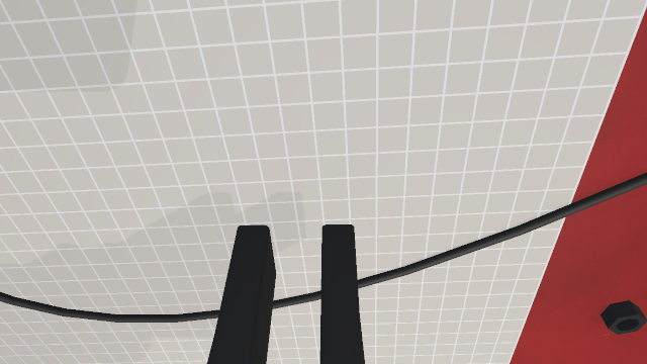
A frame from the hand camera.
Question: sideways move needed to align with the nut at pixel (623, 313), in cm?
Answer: Around 12.7 cm right.

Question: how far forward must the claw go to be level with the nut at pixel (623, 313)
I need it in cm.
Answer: 1.7 cm ahead.

